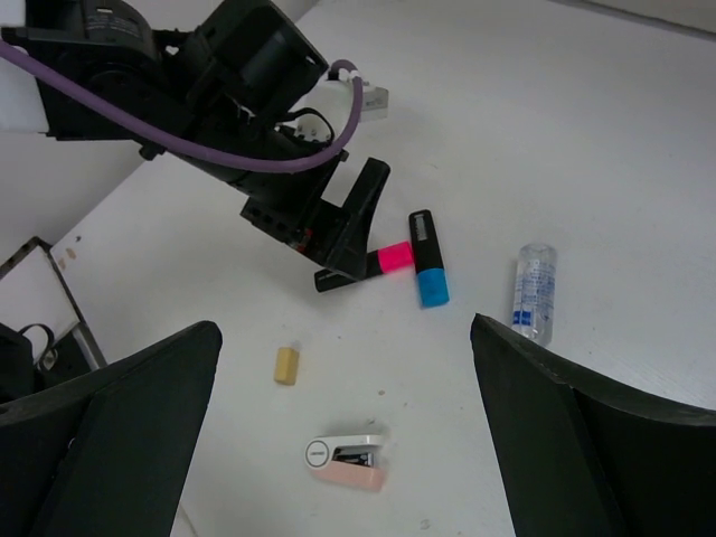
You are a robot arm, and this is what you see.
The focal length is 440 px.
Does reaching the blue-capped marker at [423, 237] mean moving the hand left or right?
right

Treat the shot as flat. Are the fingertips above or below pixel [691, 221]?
below

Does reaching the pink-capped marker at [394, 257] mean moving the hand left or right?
right

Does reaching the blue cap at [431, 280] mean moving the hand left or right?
right

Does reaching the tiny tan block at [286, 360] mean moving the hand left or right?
left

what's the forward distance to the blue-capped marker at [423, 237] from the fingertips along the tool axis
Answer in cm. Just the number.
22

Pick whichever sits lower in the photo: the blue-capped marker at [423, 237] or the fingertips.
the fingertips

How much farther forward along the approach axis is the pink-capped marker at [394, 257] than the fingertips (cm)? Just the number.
21

